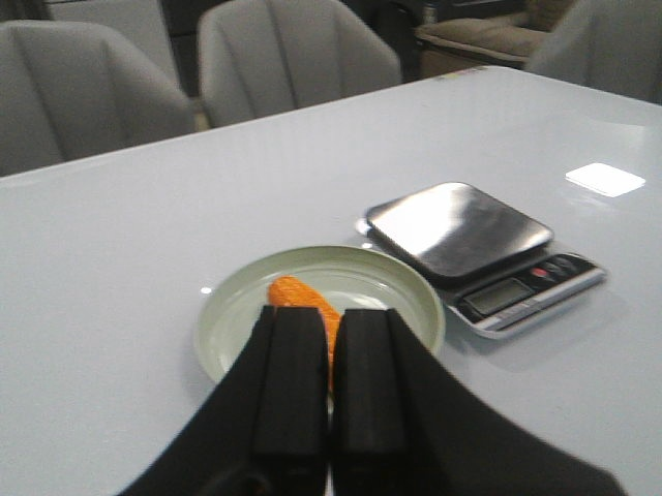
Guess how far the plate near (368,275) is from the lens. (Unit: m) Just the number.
0.471
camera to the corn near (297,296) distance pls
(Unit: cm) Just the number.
40.0
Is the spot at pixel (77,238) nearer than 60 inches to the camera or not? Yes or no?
Yes.
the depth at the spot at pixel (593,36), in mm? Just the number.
1053
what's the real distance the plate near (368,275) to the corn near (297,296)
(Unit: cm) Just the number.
9.5
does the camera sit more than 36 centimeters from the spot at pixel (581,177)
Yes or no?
Yes.
